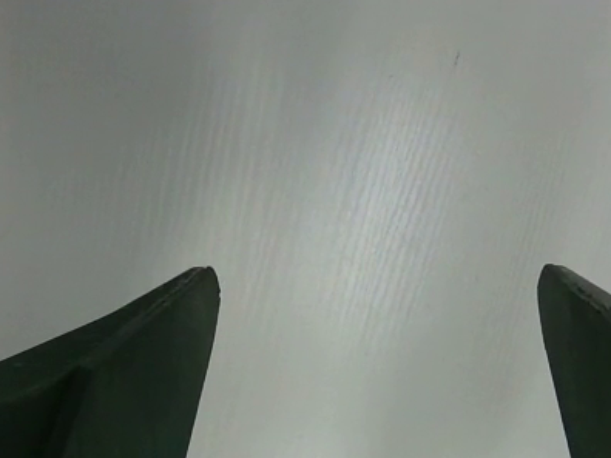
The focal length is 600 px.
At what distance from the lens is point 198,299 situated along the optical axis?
0.14m

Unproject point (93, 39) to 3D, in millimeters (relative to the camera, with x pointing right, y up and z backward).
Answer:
(-81, 73, -237)

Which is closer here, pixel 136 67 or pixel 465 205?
pixel 136 67

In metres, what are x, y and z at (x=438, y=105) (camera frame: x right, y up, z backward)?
(0.063, 0.058, -0.278)

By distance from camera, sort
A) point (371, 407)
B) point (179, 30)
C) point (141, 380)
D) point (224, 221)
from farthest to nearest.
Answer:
1. point (371, 407)
2. point (224, 221)
3. point (179, 30)
4. point (141, 380)

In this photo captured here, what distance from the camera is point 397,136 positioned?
278 mm

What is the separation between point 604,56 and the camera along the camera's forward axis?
0.29 m

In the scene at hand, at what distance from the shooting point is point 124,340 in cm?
10.1

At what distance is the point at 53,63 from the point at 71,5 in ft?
0.08

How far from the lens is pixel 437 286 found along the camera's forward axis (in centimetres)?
31.1

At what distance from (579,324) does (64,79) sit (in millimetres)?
208

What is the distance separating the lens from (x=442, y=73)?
273mm

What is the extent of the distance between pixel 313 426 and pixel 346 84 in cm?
17.7

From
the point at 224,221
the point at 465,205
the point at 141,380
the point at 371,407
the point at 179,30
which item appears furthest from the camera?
the point at 371,407

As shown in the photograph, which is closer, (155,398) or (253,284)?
(155,398)

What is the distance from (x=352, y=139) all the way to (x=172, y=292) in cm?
16.5

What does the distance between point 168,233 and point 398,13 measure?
13.9cm

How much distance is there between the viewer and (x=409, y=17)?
0.857 feet

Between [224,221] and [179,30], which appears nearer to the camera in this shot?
[179,30]

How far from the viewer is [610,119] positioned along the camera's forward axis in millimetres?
300

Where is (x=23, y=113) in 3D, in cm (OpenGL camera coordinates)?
(-10.7, 4.5, -24.1)

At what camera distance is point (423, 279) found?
1.009 feet
